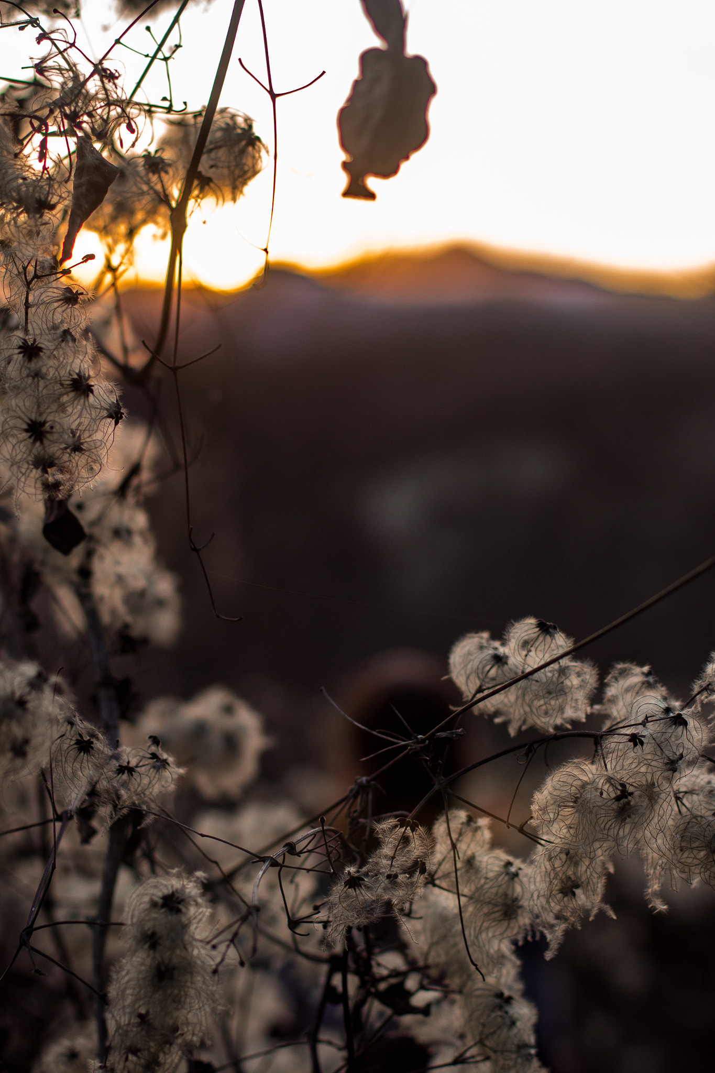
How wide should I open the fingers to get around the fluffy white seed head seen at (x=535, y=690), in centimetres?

My estimate is 5.0cm.

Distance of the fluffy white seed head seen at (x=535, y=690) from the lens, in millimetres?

Roughly 274mm.

